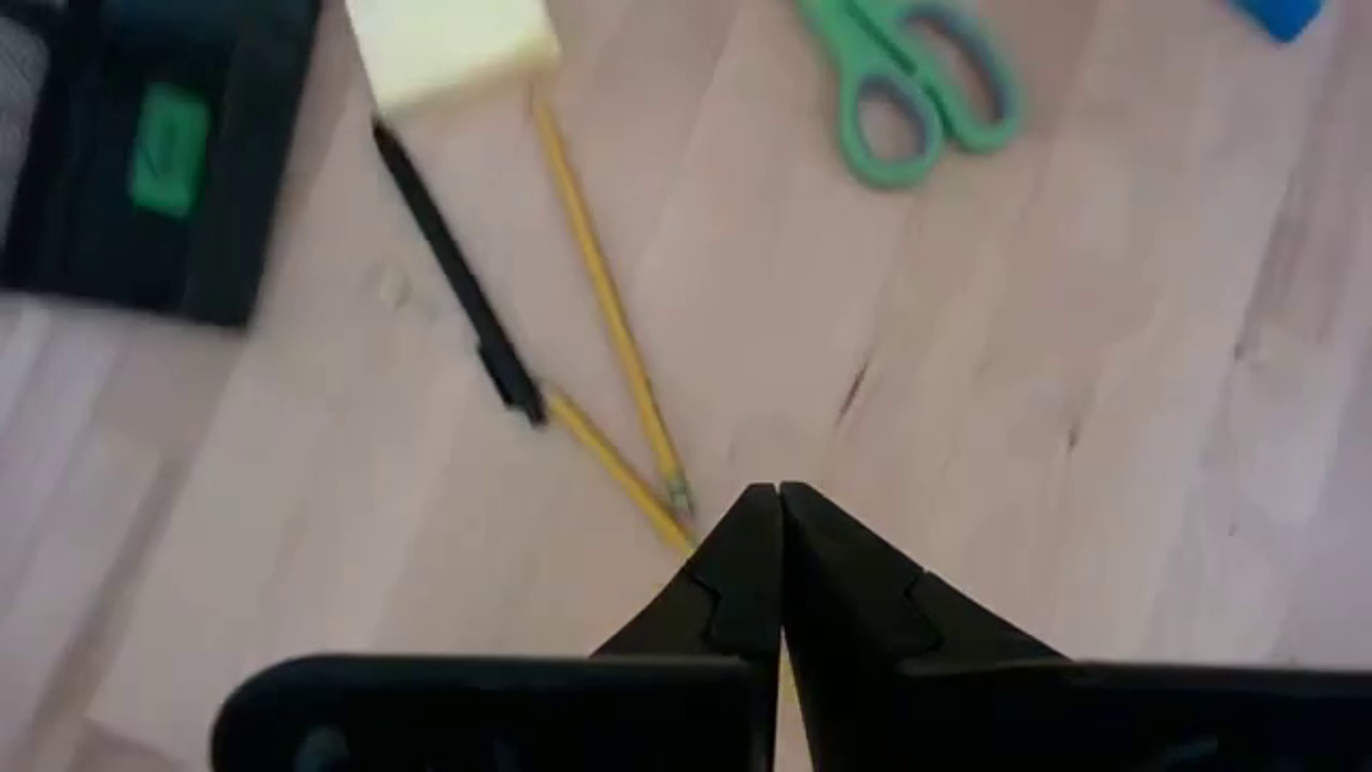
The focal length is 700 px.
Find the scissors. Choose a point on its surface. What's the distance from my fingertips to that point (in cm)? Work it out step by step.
Where the fingertips would meet: pixel (756, 514), depth ~ 11.0 cm
Scissors: pixel (892, 71), depth ~ 27.7 cm
Ahead = object depth - fingertip depth = 27.7 - 11.0 = 16.7 cm
Right of the fingertips ~ 7.0 cm
Down from the fingertips ~ -14.8 cm
Distance = sqrt(ahead**2 + right**2 + down**2) = sqrt(16.7**2 + 7.0**2 + (-14.8)**2) = 23.4 cm
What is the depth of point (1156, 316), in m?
0.28
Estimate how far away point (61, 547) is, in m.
0.28
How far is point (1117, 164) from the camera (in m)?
0.28
